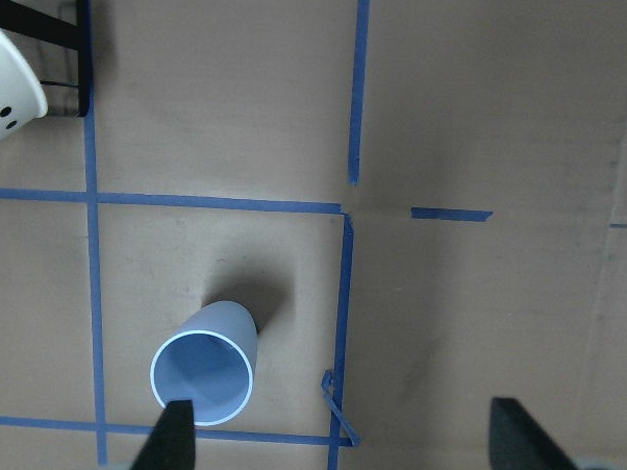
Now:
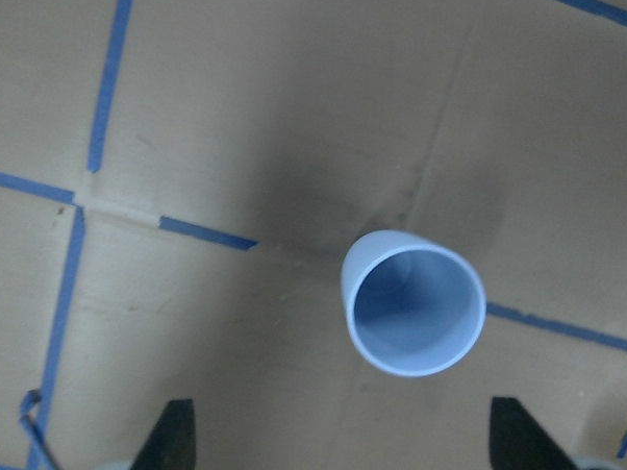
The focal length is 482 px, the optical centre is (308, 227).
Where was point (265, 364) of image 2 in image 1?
[513, 312]
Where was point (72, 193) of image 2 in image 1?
[340, 205]
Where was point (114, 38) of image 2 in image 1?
[355, 75]
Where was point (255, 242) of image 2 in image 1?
[490, 212]
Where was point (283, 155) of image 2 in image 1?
[503, 136]
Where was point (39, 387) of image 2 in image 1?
[333, 366]
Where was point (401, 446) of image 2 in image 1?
out of view
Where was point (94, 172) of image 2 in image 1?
[355, 185]
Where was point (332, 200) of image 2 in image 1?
[550, 164]
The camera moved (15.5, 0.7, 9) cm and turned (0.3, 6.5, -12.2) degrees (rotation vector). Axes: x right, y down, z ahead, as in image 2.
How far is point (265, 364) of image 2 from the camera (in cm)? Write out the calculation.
Match in image 1: (513, 312)
Lens distortion: small
Corrected for the turn = (513, 312) rotated by (-0.3, -6.5, 12.2) degrees = (430, 346)
Parallax in x = 430 - 265 = 165 px
Pixels from centre = 430 - 308 = 122 px
Depth = (focal length × move right - pixels from centre × move ahead) / parallax = (482 × 15.5 - 122 × 9) / 165 = (7471 - 1098) / 165 = 6373 / 165 = 38.6 cm
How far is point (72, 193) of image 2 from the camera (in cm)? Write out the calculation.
Match in image 1: (340, 205)
Lens distortion: small
Corrected for the turn = (340, 205) rotated by (-0.3, -6.5, 12.2) degrees = (289, 209)
Parallax in x = 289 - 72 = 217 px
Pixels from centre = 289 - 308 = -19 px
Depth = (focal length × move right - pixels from centre × move ahead) / parallax = (482 × 15.5 - (-19) × 9) / 217 = (7471 - (-171)) / 217 = 7642 / 217 = 35.2 cm
